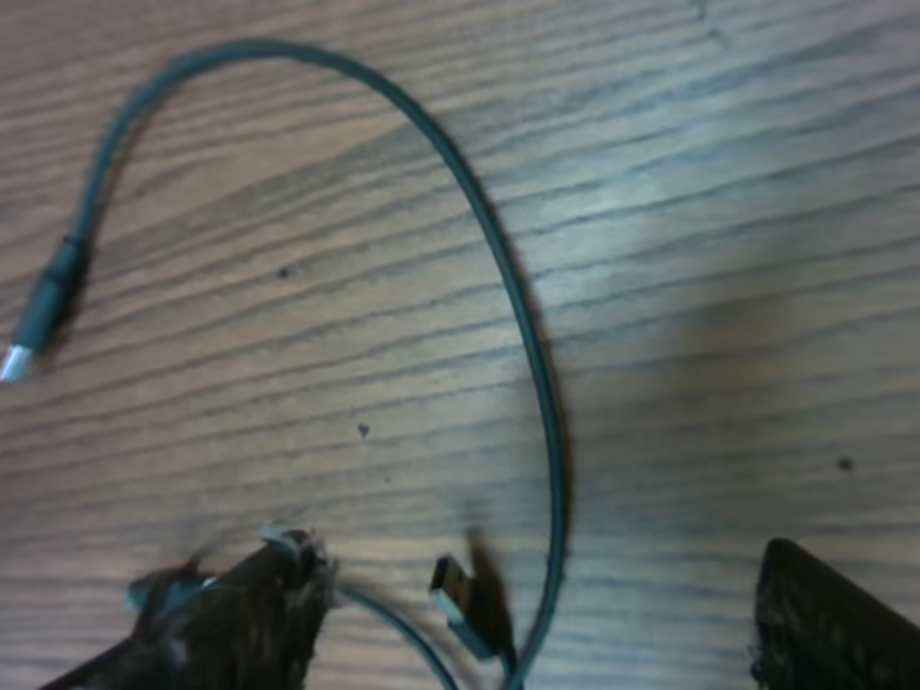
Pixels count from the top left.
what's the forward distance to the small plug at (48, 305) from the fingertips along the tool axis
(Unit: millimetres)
107 millimetres

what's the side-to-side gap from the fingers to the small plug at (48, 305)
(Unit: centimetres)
15.7 centimetres left

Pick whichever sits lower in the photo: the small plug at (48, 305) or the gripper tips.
the gripper tips

